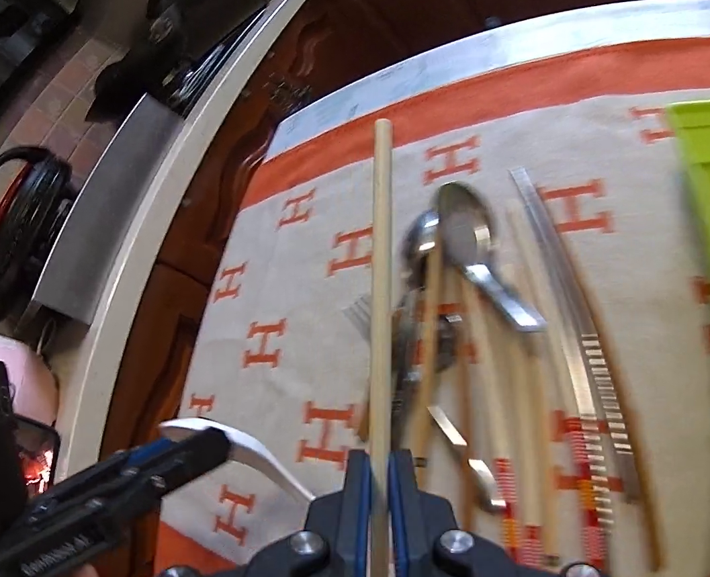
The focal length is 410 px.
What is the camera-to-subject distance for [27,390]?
0.398m

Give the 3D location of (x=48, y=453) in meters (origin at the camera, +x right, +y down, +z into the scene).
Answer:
(-0.384, 0.181, 0.371)

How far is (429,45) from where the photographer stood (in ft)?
3.082

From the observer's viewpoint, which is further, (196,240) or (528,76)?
(196,240)

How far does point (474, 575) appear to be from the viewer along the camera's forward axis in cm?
6.0

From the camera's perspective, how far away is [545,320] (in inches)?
8.27

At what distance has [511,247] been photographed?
9.75 inches

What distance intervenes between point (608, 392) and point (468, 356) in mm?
84

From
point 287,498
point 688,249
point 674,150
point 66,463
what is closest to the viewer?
point 688,249

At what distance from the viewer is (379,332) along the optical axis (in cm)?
12.4

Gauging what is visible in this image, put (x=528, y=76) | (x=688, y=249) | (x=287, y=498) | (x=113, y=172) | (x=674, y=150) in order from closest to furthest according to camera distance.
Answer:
(x=688, y=249)
(x=674, y=150)
(x=287, y=498)
(x=528, y=76)
(x=113, y=172)

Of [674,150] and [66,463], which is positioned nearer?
[674,150]

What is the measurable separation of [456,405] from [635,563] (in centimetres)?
13.3

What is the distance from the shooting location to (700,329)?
0.154 metres

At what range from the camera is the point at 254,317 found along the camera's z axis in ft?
1.255

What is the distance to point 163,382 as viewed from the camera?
487 millimetres

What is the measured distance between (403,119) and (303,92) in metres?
0.453

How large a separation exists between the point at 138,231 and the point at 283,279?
22.9 centimetres

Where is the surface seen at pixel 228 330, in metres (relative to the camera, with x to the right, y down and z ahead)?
(-0.129, 0.040, 0.403)

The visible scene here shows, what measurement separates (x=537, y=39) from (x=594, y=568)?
446 mm

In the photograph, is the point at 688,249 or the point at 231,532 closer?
the point at 688,249

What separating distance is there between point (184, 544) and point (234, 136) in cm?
57.4

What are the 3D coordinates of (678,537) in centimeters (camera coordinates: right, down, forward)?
(14.7, 10.6, 11.6)
